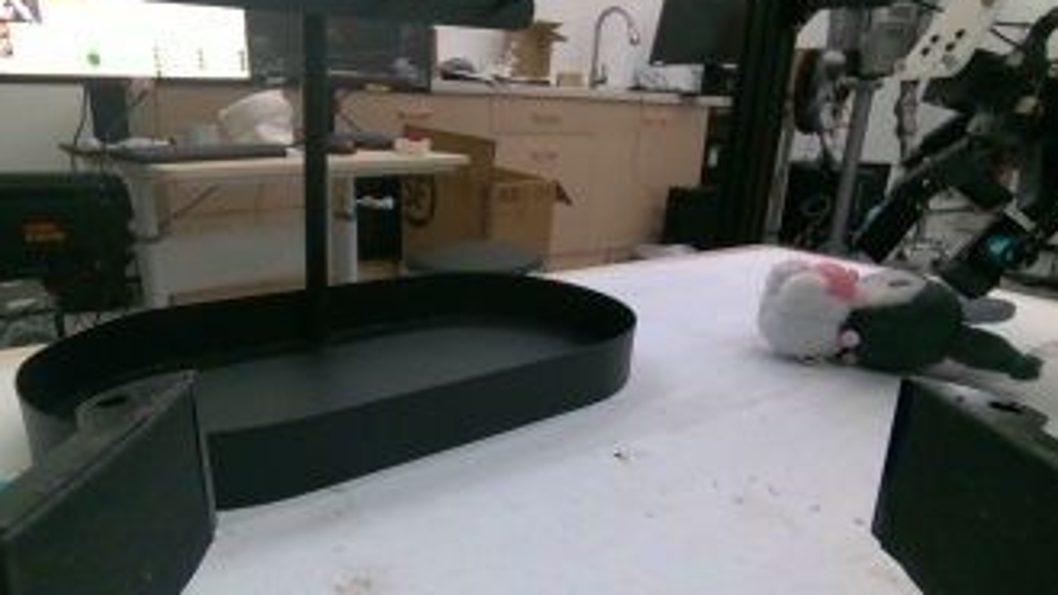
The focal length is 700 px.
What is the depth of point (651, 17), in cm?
350.4
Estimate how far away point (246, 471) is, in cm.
23.5
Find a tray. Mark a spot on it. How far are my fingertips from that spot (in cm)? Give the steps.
Where the fingertips would meet: pixel (537, 401), depth ~ 11.2 cm
Tray: pixel (323, 377), depth ~ 35.1 cm
Forward = object depth - fingertip depth = 35.1 - 11.2 = 23.9 cm
Right of the fingertips ~ -8.5 cm
Down from the fingertips ~ 0.2 cm
Total distance = sqrt(forward**2 + right**2 + down**2) = sqrt(23.9**2 + (-8.5)**2 + 0.2**2) = 25.4 cm
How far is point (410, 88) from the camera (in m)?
2.00
